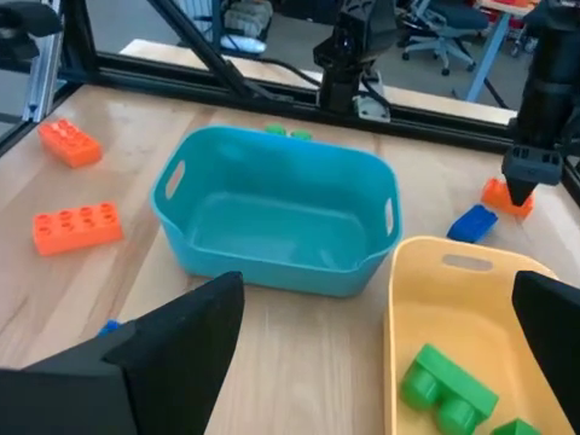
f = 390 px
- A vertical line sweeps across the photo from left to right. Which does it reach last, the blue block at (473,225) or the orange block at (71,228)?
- The blue block.
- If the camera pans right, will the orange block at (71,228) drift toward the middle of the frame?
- No.
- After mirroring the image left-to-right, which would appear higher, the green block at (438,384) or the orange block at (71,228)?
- The orange block.
